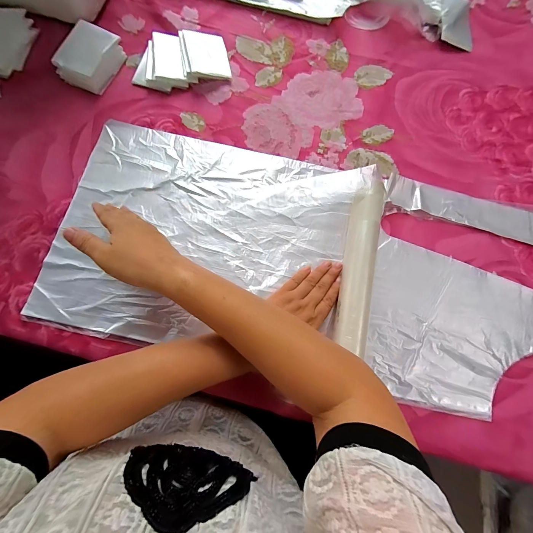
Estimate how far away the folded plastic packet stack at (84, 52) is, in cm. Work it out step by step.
Edges: (108, 31), (71, 85)
Actual span ≈ 9.9 cm
Span in pixels = √((108 - 71)² + (85 - 31)²) = 65 px
Focal length ≈ 280 px
Depth = focal length × actual span / span in pixels = 280 × 9.9 / 65 = 42.6 cm
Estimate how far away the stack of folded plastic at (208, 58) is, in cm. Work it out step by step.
Edges: (178, 31), (231, 78)
Actual span ≈ 11.1 cm
Span in pixels = √((231 - 178)² + (78 - 31)²) = 71 px
Depth = focal length × actual span / span in pixels = 280 × 11.1 / 71 = 43.8 cm
